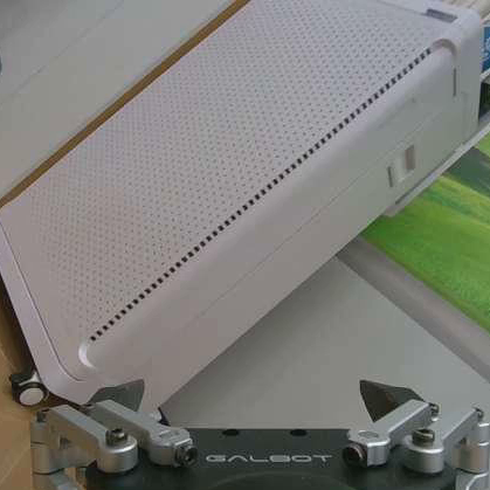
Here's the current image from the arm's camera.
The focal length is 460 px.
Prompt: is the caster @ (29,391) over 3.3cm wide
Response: yep

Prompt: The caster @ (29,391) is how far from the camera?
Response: around 78.5cm

